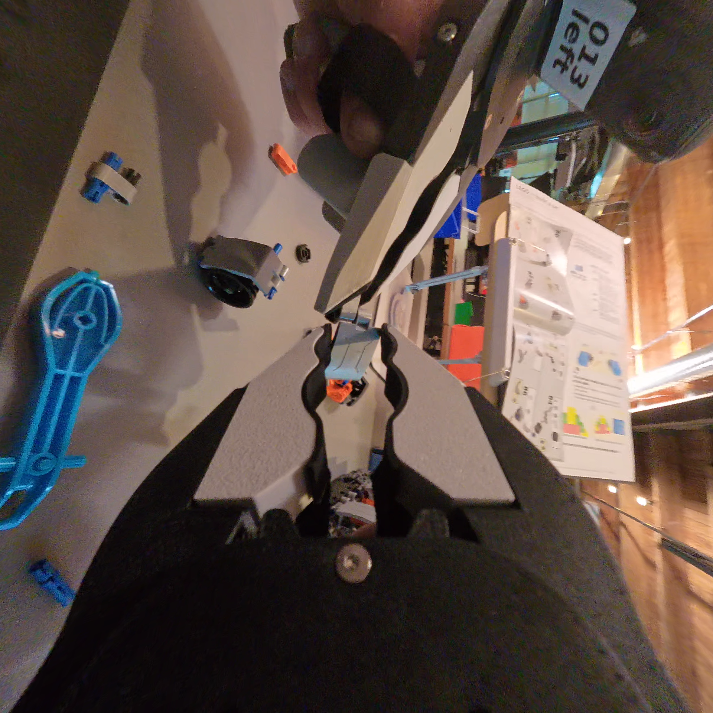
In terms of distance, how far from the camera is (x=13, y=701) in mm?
113

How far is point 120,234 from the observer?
13.8cm

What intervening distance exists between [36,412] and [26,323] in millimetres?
34

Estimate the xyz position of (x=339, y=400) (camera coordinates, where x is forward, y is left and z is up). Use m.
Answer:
(0.284, 0.016, -0.041)

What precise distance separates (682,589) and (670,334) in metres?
3.344

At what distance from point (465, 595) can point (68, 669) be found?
57 mm

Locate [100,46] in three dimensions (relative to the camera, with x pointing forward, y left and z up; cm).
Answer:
(11.9, 10.2, 12.3)

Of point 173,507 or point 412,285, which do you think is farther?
point 412,285

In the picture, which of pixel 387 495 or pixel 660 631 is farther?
pixel 660 631

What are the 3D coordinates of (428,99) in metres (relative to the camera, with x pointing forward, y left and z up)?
(0.100, -0.024, 0.086)

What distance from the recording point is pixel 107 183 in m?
0.126

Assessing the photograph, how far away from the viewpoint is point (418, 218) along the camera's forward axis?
14.9 centimetres

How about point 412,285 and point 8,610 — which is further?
point 412,285

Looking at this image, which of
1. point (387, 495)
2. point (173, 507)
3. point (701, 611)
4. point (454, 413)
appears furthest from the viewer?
point (701, 611)

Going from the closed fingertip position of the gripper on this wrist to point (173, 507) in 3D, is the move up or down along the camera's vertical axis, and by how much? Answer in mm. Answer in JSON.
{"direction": "down", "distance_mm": 46}

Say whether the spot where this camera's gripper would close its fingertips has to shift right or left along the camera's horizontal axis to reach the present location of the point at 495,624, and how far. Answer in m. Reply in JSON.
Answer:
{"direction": "right", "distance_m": 0.020}

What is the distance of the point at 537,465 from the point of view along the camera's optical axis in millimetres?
71

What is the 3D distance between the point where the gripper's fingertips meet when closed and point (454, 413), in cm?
8.0

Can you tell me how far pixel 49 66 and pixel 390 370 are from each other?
156 mm

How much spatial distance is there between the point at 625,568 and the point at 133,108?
761.6 cm

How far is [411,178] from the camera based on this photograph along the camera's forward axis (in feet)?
0.365

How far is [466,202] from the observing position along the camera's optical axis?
2218 millimetres

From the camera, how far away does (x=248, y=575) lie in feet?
0.157

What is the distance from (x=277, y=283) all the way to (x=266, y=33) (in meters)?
0.192

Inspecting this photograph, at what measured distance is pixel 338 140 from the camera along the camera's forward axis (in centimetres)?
13.0

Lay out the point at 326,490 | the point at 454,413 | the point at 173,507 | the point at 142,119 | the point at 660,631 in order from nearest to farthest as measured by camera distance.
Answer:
the point at 173,507, the point at 454,413, the point at 142,119, the point at 326,490, the point at 660,631

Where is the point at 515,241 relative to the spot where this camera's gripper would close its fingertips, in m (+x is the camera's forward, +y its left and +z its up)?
(0.269, -0.224, 0.147)
